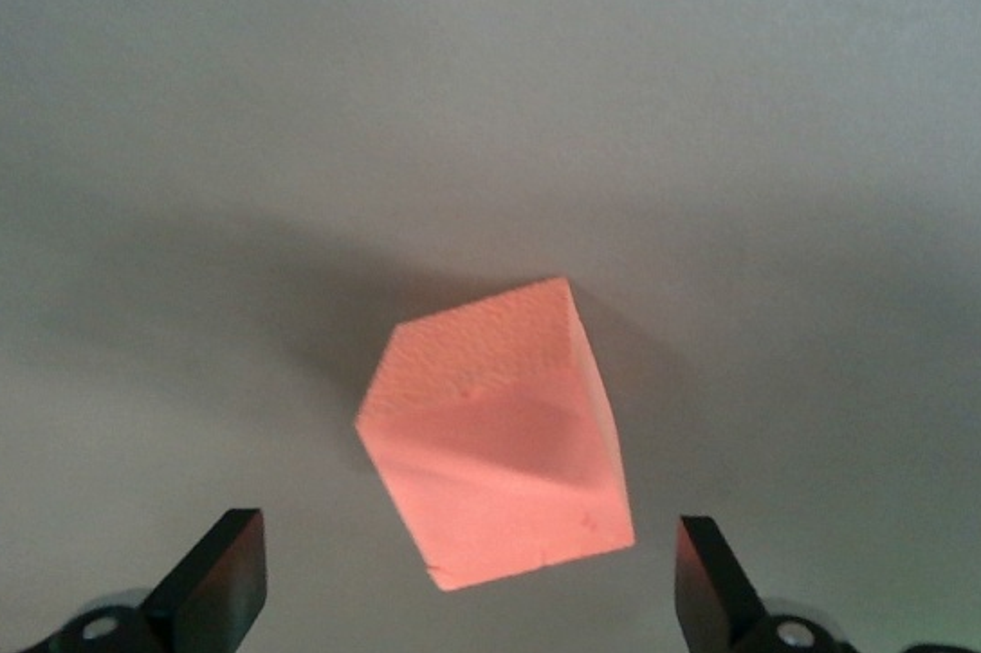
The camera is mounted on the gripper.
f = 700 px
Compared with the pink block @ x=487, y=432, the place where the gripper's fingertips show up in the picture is lower.
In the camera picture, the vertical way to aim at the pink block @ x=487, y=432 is up.
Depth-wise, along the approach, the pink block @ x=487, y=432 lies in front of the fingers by 0.7 in.
